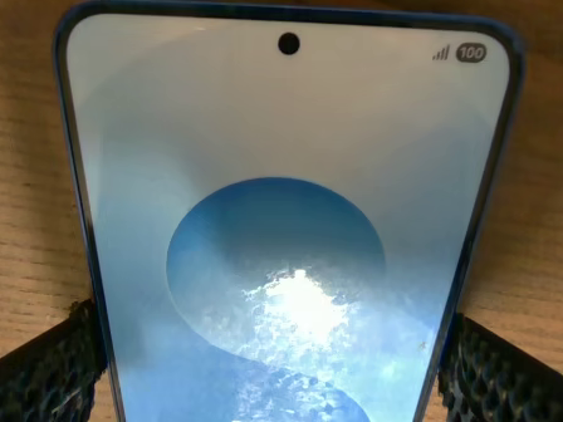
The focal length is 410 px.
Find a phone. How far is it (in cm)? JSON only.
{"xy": [287, 131], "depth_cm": 6.9}
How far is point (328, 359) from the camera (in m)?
0.088
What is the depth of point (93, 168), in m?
0.072
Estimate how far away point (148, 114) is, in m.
0.068
